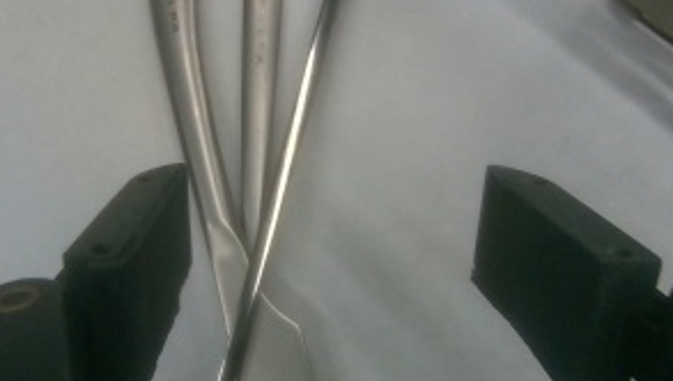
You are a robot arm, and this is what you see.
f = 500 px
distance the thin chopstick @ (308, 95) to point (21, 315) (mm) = 118
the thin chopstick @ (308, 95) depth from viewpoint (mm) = 164
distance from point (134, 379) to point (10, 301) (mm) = 21
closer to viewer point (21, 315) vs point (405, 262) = point (21, 315)
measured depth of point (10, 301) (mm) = 63
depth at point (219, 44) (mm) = 166
